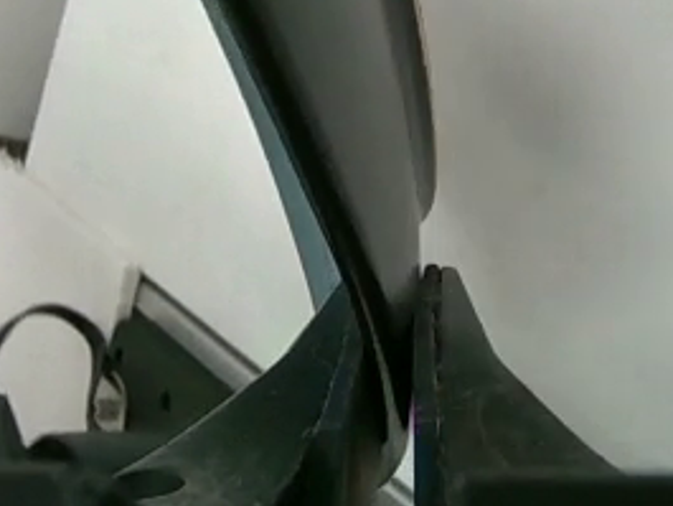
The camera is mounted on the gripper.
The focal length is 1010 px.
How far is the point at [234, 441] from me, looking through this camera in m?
0.089
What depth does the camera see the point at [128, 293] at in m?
0.410
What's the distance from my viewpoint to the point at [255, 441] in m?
0.089
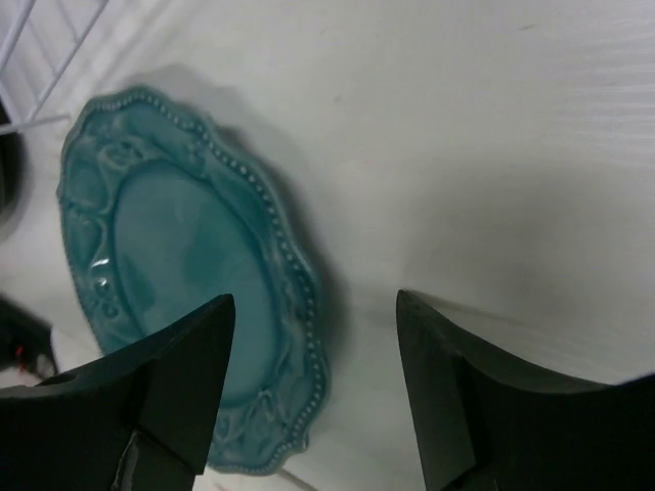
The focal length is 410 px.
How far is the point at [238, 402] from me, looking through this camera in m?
0.208
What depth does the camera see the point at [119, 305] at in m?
0.255
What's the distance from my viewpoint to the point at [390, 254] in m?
0.145
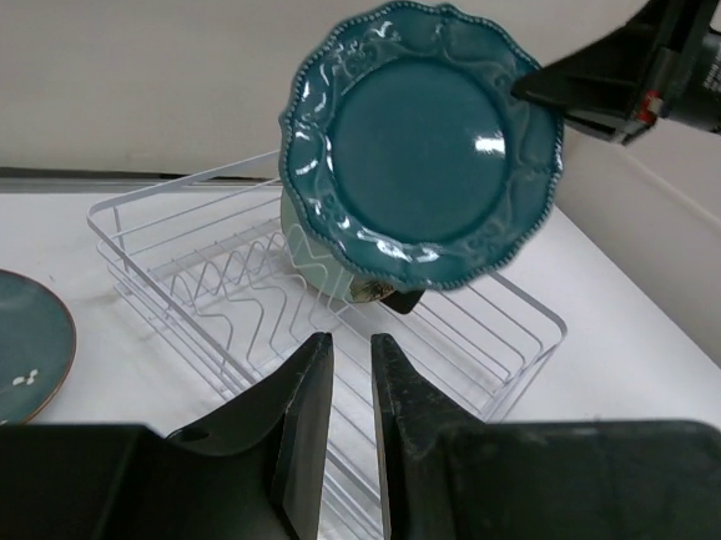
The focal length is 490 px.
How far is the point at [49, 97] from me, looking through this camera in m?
0.583
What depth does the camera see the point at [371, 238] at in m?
0.358
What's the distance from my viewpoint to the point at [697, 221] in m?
0.787
